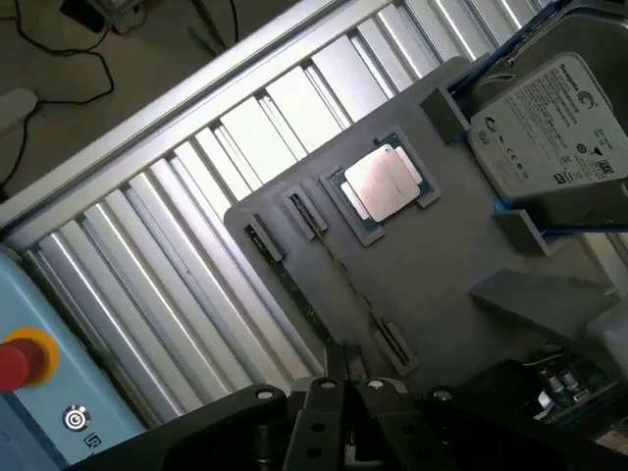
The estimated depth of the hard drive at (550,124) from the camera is 18.4 cm.
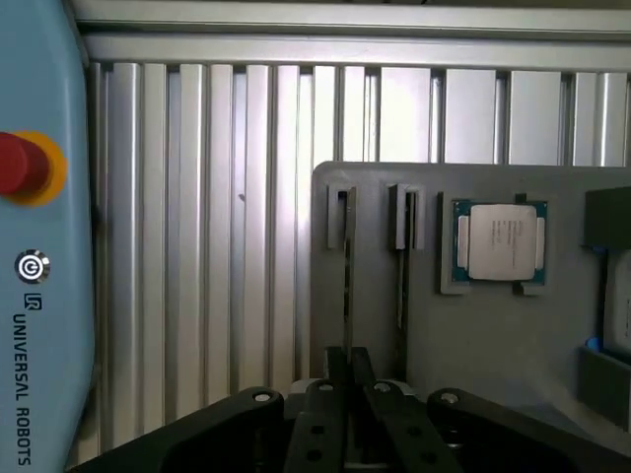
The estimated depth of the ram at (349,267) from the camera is 22.7 cm.
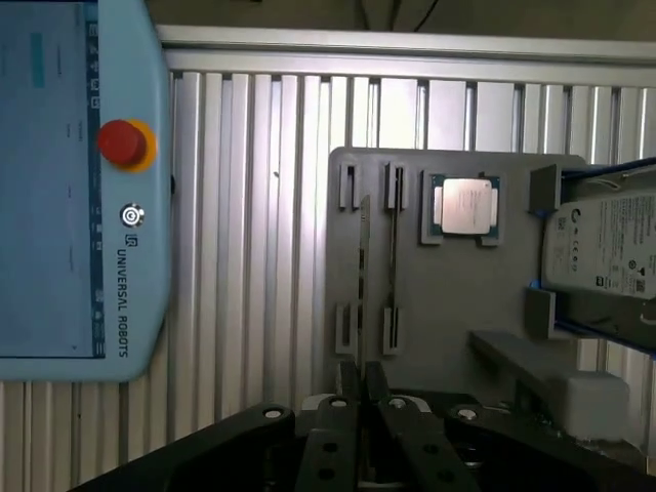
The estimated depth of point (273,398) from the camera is 33.3 cm.
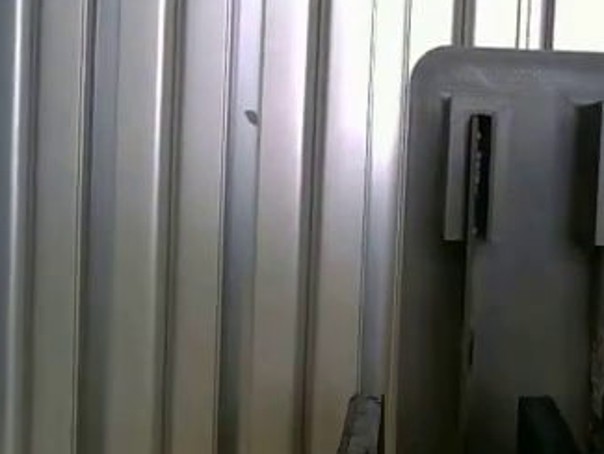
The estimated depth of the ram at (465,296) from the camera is 19.2 cm.
